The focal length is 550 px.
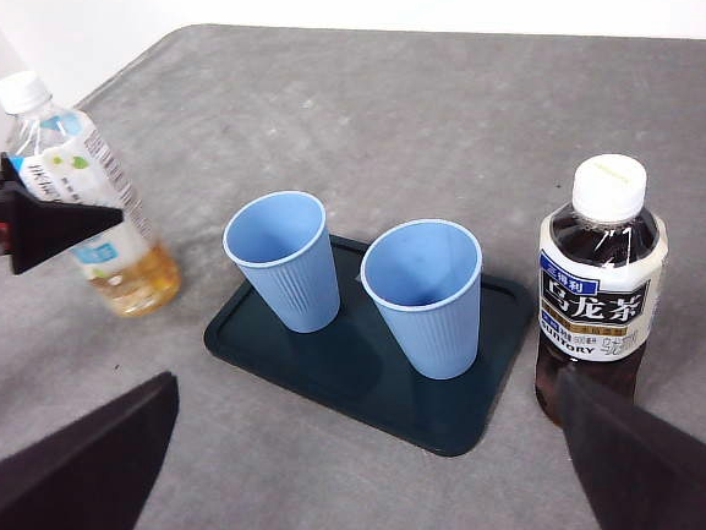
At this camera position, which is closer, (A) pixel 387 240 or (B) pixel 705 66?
(A) pixel 387 240

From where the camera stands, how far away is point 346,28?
0.868 metres

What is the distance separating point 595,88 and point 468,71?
0.528 ft

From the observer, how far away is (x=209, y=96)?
82.2 centimetres

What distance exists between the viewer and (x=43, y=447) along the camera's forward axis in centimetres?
9.0

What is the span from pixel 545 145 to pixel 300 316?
1.068 feet

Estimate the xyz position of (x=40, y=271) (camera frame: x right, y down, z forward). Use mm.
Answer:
(-351, 7, 634)

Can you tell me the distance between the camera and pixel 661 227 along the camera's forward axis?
270mm

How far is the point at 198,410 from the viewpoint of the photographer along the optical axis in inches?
18.23

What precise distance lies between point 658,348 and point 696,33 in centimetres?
44.7

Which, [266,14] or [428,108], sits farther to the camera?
[266,14]

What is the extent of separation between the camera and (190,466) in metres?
0.432

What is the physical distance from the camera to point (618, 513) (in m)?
0.098

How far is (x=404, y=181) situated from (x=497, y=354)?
239mm

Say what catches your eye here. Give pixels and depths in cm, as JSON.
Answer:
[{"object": "tray", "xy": [455, 422], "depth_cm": 40.0}, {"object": "held bottle", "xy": [122, 250], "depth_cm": 47.3}]

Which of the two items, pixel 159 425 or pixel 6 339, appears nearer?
pixel 159 425

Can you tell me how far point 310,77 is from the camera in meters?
0.791

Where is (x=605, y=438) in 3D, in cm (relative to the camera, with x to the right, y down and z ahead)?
(4.6, 3.2, 10.0)
